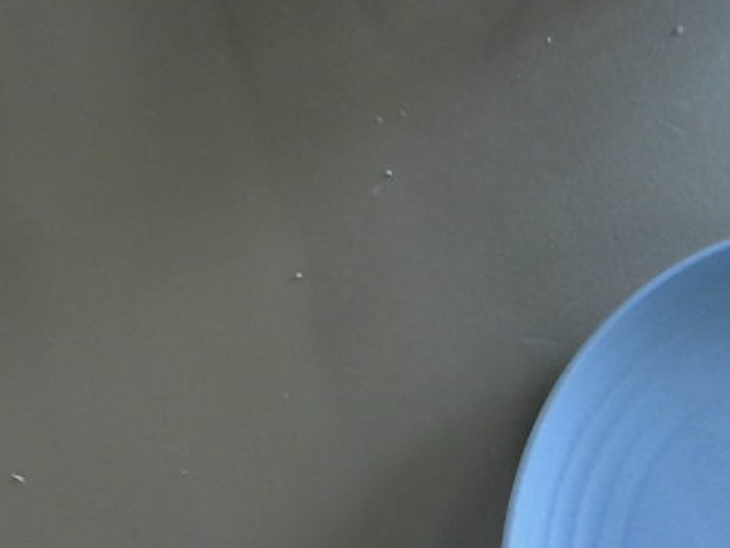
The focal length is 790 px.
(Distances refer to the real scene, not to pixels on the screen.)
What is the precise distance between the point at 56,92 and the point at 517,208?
6.26 inches

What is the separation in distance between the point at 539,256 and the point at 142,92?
0.472ft

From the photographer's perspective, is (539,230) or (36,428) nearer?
(36,428)

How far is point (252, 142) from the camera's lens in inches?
10.27

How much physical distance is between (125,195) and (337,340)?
0.273 feet

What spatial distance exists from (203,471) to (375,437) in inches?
2.13

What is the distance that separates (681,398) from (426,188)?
10.6 cm

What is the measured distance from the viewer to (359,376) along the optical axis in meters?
0.250

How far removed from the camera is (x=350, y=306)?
0.254m

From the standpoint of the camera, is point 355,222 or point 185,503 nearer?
point 185,503

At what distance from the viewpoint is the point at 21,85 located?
0.254m

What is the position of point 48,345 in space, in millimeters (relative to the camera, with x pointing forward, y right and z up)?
(238, -98, -22)

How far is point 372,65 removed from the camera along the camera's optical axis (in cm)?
27.2

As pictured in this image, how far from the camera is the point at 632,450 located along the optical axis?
0.252 m

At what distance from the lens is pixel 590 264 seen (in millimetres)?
269

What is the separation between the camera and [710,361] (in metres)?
0.261

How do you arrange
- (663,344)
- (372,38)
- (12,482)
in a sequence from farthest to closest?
(372,38)
(663,344)
(12,482)

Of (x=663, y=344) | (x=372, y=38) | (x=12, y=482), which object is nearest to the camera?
(x=12, y=482)

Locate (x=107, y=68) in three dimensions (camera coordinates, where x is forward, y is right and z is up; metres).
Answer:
(0.259, -0.086, 0.069)

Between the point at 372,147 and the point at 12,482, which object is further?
the point at 372,147

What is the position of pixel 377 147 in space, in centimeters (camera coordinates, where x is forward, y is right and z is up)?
(26.6, 0.4, 4.3)

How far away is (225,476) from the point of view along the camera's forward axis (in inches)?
9.38

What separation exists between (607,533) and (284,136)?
0.533 ft
